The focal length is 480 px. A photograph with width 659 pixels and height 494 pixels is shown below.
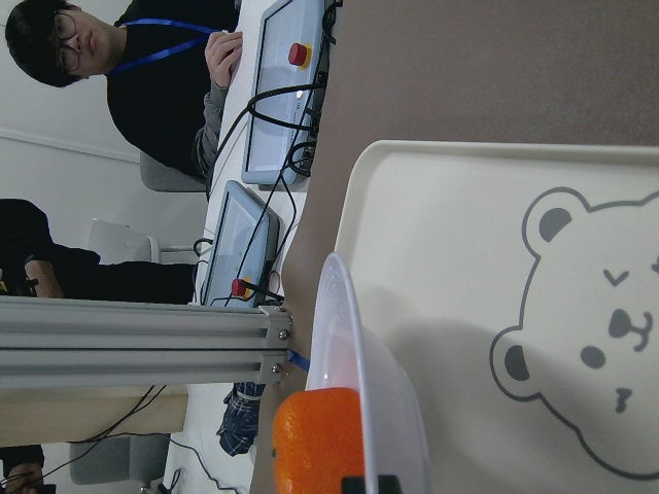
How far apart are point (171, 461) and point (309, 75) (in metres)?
0.961

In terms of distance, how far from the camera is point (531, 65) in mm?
249

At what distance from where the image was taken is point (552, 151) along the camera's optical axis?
0.221 metres

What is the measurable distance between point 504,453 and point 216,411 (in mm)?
771

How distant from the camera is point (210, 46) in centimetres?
105.5

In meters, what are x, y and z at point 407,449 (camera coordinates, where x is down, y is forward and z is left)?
(0.069, 0.161, -0.026)

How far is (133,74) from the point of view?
1.235 metres

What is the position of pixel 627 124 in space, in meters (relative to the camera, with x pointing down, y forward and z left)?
(-0.052, 0.203, -0.127)

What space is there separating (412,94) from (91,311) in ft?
0.942

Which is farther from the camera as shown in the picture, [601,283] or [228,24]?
[228,24]

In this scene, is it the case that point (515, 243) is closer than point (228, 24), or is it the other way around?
point (515, 243)

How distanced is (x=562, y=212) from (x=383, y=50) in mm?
209

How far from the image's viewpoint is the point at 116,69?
1241mm

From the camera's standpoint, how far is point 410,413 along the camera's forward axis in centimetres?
17.7

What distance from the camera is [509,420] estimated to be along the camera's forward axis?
234 millimetres

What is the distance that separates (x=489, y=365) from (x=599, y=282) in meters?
0.072

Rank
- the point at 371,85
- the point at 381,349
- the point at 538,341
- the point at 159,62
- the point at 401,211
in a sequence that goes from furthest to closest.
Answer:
the point at 159,62, the point at 371,85, the point at 401,211, the point at 538,341, the point at 381,349

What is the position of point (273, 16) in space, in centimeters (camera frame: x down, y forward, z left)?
(-37.9, 78.8, 9.5)

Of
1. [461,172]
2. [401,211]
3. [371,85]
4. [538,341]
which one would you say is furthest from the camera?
[371,85]

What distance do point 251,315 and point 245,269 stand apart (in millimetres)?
366

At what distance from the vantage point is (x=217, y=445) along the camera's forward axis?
34.83 inches

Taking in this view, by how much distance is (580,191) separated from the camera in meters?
0.217

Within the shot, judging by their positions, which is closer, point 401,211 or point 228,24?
point 401,211
